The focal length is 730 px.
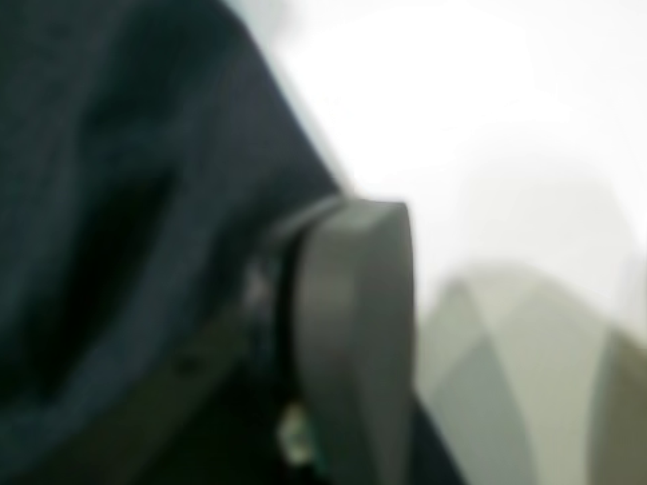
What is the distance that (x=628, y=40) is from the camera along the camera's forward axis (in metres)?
0.111

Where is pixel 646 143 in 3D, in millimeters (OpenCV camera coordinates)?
(49, -16, 106)

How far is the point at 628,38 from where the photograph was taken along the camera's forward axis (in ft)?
0.363

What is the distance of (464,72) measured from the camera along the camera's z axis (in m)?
0.120

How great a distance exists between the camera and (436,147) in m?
0.119

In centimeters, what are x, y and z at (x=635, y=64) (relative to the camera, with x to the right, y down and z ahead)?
(4.8, -2.8, 10.9)

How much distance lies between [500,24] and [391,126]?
0.95 inches

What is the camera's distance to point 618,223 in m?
0.106

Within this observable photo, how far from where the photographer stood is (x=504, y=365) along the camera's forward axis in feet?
0.357

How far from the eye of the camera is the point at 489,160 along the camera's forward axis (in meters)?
0.115

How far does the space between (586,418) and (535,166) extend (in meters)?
0.040

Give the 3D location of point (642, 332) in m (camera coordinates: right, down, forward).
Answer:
(0.047, 0.013, 0.102)

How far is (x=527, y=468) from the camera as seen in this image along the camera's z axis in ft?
0.342

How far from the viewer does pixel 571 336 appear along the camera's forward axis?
0.105 metres
